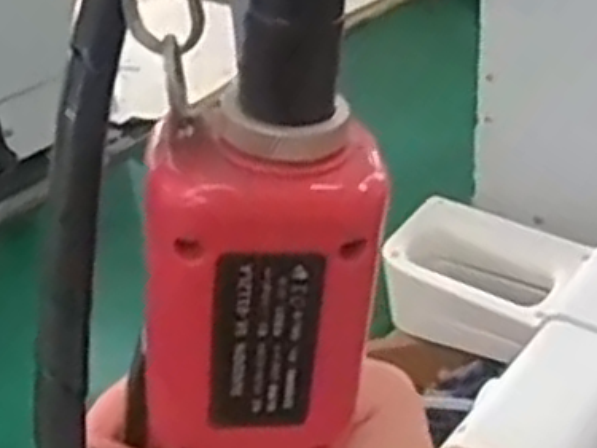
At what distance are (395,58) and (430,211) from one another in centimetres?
79.3

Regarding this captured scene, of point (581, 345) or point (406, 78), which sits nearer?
point (581, 345)

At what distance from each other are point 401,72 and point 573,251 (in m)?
0.853

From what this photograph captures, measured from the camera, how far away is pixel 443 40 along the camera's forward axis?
1455 mm

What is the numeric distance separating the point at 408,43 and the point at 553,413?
3.264ft

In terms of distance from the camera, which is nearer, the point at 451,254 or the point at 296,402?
the point at 296,402

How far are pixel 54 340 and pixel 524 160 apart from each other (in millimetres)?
563

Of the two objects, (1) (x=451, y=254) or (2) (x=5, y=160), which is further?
(2) (x=5, y=160)

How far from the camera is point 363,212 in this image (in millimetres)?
169

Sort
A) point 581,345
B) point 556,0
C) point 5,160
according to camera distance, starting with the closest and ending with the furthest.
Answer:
point 581,345 < point 556,0 < point 5,160

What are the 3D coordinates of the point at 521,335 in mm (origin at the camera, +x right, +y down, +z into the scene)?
(125, 63, 578)

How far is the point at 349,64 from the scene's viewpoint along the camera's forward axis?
141.6 centimetres

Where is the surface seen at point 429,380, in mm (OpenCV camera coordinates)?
(84, 101, 663)

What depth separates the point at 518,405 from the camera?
1.655 feet

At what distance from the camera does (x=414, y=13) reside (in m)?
1.453

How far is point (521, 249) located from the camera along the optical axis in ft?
2.085

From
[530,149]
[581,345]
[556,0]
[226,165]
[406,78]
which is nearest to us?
[226,165]

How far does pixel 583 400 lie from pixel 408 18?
1.007 metres

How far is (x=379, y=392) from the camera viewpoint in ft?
0.708

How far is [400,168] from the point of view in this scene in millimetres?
1426

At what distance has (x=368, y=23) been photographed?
1.432 meters

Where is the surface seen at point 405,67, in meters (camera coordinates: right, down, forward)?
(0.148, -0.216, 1.443)

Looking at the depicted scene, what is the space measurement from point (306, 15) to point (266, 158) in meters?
0.023
